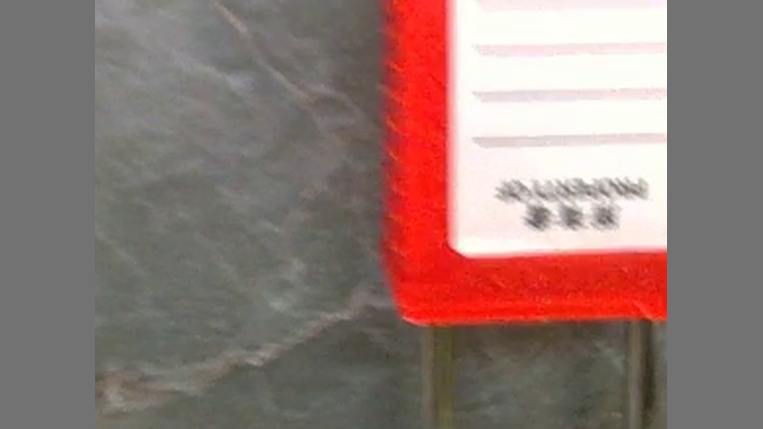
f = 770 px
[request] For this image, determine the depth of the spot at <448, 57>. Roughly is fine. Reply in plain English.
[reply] 83 mm.
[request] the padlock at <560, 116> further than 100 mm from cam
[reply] no
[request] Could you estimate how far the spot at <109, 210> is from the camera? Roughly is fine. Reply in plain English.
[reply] Approximately 102 mm.
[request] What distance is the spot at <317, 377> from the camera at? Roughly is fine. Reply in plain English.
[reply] About 111 mm.
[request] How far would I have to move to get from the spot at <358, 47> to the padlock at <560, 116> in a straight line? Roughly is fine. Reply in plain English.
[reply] It's about 29 mm.
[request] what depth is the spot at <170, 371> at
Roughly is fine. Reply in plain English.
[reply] I'd say 108 mm.
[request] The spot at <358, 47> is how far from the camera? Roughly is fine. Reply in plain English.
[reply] It's about 101 mm away.
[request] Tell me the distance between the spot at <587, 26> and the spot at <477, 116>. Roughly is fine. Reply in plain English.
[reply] Estimated: 15 mm.
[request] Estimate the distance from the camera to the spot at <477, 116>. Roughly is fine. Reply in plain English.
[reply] It's roughly 85 mm from the lens.
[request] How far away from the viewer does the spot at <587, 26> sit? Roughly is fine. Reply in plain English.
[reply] The camera is 84 mm from the spot at <587, 26>.
